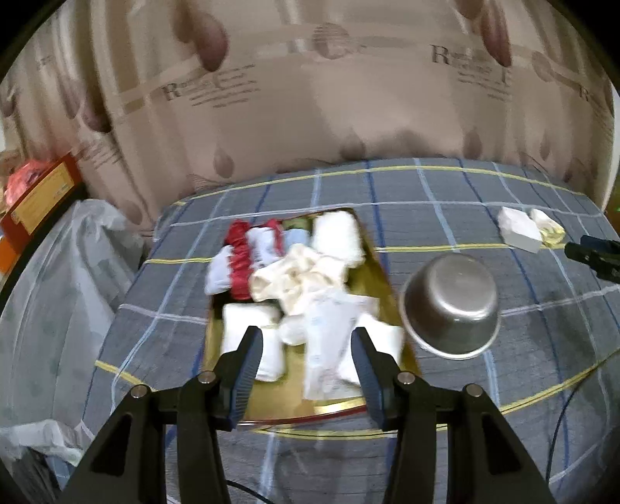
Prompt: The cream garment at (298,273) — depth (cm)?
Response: Estimated at 22.3cm.

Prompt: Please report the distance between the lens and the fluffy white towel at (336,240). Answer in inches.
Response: It's 10.3in away.

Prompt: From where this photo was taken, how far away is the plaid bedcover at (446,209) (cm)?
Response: It's roughly 33.4cm from the lens.

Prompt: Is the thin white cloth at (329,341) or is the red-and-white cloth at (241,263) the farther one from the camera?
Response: The farther one is the red-and-white cloth.

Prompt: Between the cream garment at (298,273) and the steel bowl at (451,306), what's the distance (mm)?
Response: Somewhere around 147mm.

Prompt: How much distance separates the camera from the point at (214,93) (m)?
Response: I'd estimate 0.350m.

